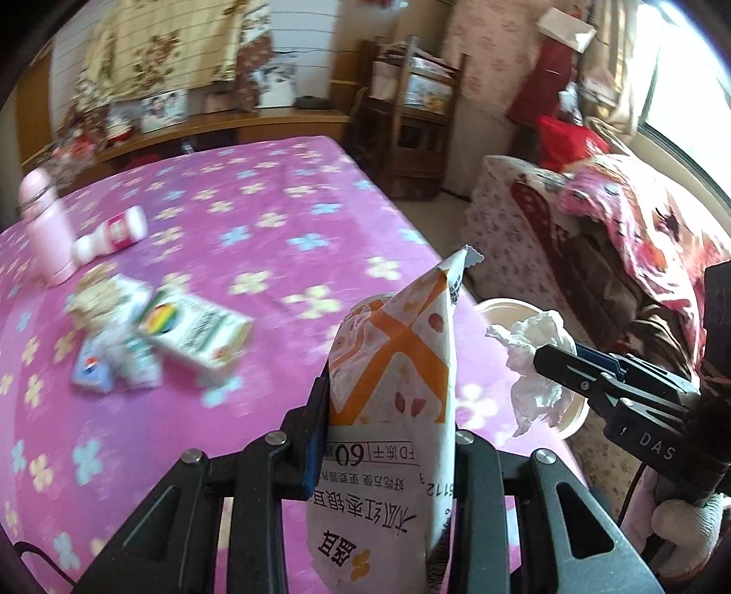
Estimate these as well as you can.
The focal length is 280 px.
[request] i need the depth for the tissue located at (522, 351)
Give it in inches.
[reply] Approximately 6 inches.
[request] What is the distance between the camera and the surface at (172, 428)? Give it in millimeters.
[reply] Approximately 162 millimeters.
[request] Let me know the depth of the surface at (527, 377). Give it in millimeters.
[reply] Approximately 147 millimeters.
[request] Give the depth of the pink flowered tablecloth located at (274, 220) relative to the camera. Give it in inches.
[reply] Approximately 14 inches.
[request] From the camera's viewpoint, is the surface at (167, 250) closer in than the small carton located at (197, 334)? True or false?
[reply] False.
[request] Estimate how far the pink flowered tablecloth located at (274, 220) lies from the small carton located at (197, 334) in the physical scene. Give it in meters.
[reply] Approximately 0.21 meters.
